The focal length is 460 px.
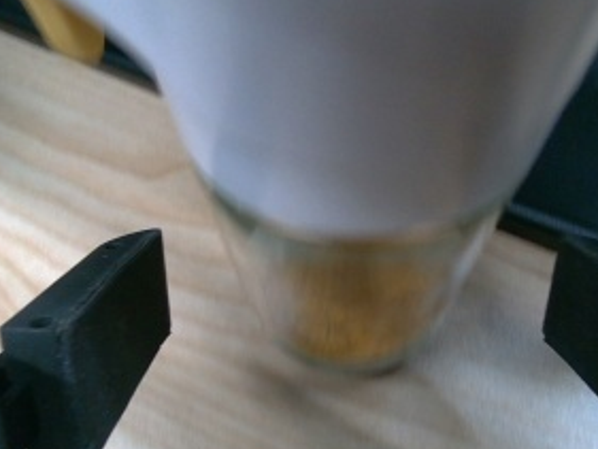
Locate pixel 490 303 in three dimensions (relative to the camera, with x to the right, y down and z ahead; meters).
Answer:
(0.046, 0.019, 0.110)

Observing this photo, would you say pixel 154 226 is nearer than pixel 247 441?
No

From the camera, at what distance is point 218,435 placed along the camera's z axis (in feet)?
0.324

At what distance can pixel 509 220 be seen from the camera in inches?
4.75

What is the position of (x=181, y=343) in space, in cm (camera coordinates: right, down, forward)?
(-2.8, 2.8, 11.2)

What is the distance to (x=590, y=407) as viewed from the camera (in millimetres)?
97

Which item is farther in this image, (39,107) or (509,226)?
(39,107)

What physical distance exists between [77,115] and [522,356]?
0.156m

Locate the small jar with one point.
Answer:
[364,179]

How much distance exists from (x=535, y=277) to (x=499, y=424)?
0.038 metres

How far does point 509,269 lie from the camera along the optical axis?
0.380 feet

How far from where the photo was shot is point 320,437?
9.7 cm

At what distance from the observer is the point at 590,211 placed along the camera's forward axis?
0.120 m

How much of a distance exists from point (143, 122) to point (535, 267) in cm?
13.0

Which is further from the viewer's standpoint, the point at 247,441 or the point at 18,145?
the point at 18,145

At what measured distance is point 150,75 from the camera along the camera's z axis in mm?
164

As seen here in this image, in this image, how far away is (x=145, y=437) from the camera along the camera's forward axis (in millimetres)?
101

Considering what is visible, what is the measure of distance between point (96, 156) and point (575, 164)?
14.7 cm
